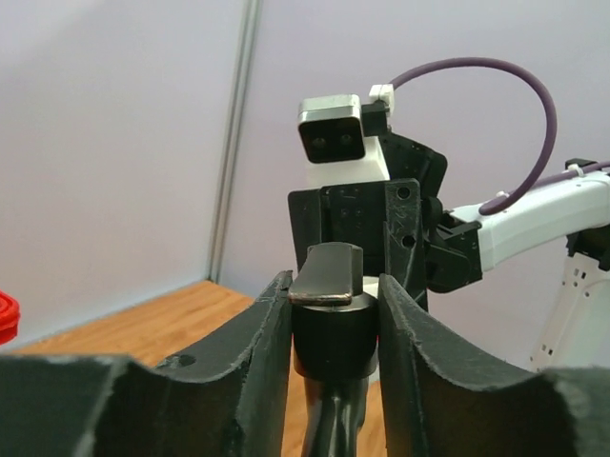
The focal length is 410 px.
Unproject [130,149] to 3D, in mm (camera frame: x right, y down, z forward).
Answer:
(-324, -148, 797)

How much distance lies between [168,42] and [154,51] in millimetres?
38

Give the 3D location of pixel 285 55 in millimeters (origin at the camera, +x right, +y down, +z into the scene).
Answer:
(-43, -397, 953)

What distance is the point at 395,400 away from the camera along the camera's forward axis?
0.104m

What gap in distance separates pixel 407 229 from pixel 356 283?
0.120 meters

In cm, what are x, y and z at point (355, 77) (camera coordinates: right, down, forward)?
(10.9, -32.6, 88.4)

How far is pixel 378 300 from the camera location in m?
0.135

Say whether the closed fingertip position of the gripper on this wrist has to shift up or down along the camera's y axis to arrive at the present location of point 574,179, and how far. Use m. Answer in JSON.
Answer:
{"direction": "up", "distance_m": 0.072}

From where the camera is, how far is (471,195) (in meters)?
0.803

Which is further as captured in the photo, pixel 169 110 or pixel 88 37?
pixel 169 110

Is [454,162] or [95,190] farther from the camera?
[454,162]

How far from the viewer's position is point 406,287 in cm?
23.9

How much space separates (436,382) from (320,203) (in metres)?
0.214

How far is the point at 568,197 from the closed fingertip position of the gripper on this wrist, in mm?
360

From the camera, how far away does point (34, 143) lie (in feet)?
2.127

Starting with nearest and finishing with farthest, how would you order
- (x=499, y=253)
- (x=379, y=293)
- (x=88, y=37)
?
(x=379, y=293) < (x=499, y=253) < (x=88, y=37)

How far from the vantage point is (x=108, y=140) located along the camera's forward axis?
0.753m

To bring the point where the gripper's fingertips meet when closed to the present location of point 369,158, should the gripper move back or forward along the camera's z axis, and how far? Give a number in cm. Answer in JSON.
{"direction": "forward", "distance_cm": 13.4}

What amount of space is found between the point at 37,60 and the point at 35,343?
440 millimetres

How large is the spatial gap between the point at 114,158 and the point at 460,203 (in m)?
0.665

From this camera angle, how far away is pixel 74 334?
2.434 feet

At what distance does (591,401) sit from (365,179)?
0.258 metres

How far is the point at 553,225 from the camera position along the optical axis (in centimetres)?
40.0

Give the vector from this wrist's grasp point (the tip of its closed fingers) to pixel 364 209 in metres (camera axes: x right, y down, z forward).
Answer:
(0.029, -0.031, 0.125)

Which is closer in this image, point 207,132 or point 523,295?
point 523,295

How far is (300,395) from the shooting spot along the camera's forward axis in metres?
0.673

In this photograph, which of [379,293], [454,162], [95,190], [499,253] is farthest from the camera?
[454,162]
